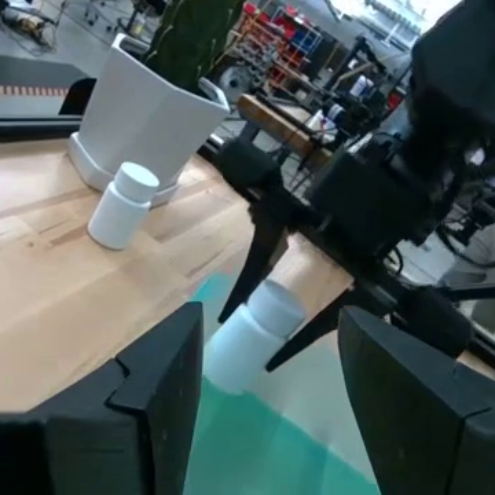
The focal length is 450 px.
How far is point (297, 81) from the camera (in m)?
4.515
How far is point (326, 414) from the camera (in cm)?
38.2
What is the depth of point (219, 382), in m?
0.306
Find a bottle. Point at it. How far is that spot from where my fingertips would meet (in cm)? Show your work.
Where the fingertips would meet: pixel (278, 329), depth ≈ 11.0 cm
Bottle: pixel (125, 201), depth ≈ 38.4 cm
Forward = object depth - fingertip depth = 38.4 - 11.0 = 27.4 cm
Right of the fingertips ≈ -10.6 cm
Down from the fingertips ≈ -6.2 cm
Total distance = √(forward² + right² + down²) = √(27.4² + (-10.6)² + (-6.2)²) = 30.0 cm
